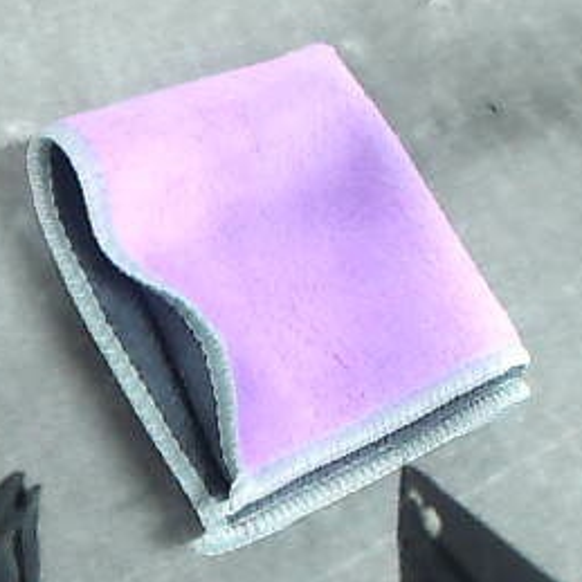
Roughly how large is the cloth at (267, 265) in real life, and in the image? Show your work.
Actual size: about 13.3 cm
Edge pixels: (175, 89), (379, 477)
Size in pixels = sqrt((379 - 175)^2 + (477 - 89)^2) = 438 px
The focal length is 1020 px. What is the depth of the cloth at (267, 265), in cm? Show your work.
Distance = focal length * actual size / size in pixels = 1020 * 13.3 / 438 = 31.0 cm
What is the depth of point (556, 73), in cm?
39.3
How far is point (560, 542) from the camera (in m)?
0.306
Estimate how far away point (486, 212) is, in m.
0.353
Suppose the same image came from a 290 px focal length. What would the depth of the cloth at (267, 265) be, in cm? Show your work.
Distance = focal length * actual size / size in pixels = 290 * 13.3 / 438 = 8.8 cm
